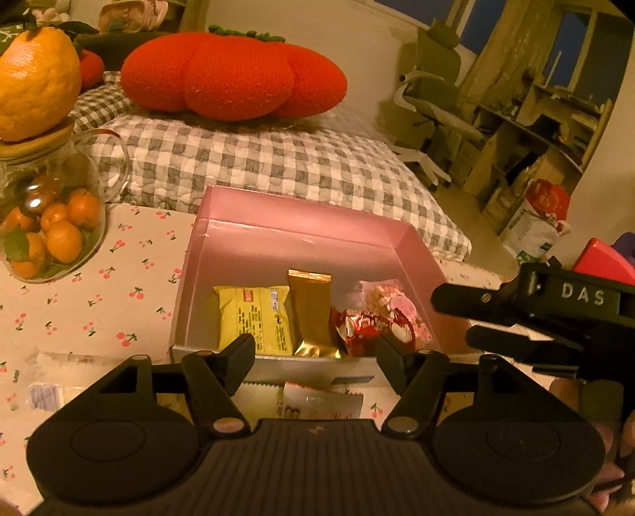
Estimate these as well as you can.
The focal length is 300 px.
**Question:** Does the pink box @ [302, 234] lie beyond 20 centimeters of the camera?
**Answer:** yes

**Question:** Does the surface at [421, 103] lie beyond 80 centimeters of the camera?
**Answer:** yes

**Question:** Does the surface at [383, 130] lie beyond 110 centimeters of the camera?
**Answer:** yes

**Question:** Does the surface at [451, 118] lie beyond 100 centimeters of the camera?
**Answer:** yes

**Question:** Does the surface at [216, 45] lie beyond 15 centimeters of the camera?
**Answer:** yes

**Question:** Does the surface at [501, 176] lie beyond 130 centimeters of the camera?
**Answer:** yes

